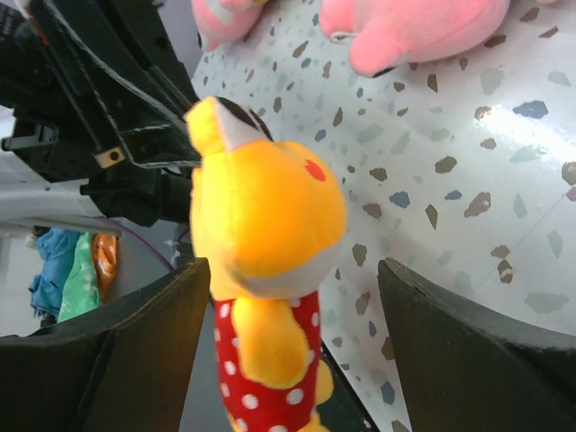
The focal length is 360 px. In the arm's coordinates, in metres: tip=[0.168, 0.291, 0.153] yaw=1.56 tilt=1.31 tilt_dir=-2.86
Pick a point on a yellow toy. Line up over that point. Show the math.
Yellow toy: at (268, 211)
Going straight down, the gripper lands at: (291, 264)
Offset right in the picture ~ 0.000 m
Offset up in the picture ~ 0.021 m
Picture right, in the arm's axes = (cos(yaw), sin(yaw)) = (cos(1.56), sin(1.56)) = (0.011, 1.000)
Picture up, in the arm's axes = (-sin(yaw), cos(yaw)) = (-1.000, 0.011)
Move = offset right * picture right + offset up * picture up = 0.000 * (0.011, 1.000) + 0.021 * (-1.000, 0.011) = (-0.021, 0.000) m
Target = tip + move = (0.168, 0.291) + (-0.021, 0.000) = (0.147, 0.291) m
Length of the move = sqrt((-0.021)**2 + 0.000**2) = 0.021 m
Already lined up (within 0.02 m)? 0.021 >= 0.02, so no
